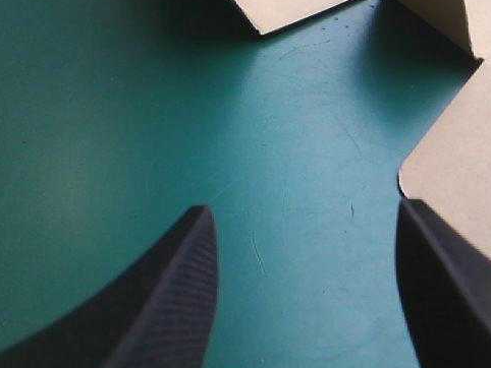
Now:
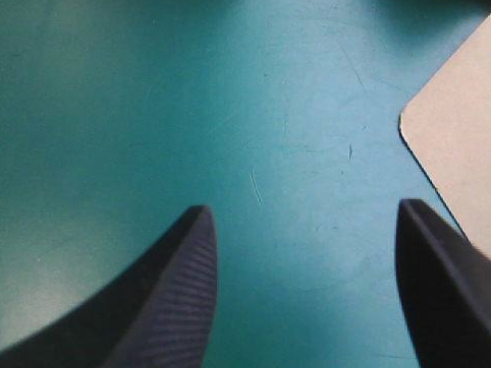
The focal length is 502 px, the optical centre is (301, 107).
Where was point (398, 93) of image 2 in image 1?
[393, 152]
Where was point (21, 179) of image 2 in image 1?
[20, 260]
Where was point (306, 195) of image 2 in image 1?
[310, 257]
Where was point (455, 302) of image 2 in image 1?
on the gripper
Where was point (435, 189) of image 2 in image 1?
hidden
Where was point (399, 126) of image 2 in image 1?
[399, 183]
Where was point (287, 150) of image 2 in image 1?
[288, 214]
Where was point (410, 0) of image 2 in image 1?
[394, 72]
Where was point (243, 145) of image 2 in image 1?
[244, 212]
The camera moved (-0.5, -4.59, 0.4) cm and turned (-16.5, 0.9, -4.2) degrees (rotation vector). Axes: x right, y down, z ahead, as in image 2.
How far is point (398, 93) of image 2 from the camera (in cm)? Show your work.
Match in image 1: (393, 152)
Lens distortion: small
Corrected for the turn = (393, 152) rotated by (16.5, -0.9, 4.2) degrees = (388, 13)
Parallax in y = 13 - 93 = -80 px
Pixels from centre = 13 - 107 = -94 px
Depth = (focal length * move down - pixels from centre * move ahead) / parallax = (502 * (-4.59) - (-94) * 0.4) / (-80) = (-2304.18 - (-37.6)) / (-80) = -2266.58 / (-80) = 28.3 cm
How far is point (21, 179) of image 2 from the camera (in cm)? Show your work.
Match in image 1: (20, 260)
Lens distortion: small
Corrected for the turn = (20, 260) rotated by (16.5, -0.9, 4.2) degrees = (16, 91)
Parallax in y = 91 - 179 = -88 px
Pixels from centre = 91 - 107 = -16 px
Depth = (focal length * move down - pixels from centre * move ahead) / parallax = (502 * (-4.59) - (-16) * 0.4) / (-88) = (-2304.18 - (-6.4)) / (-88) = -2297.78 / (-88) = 26.1 cm
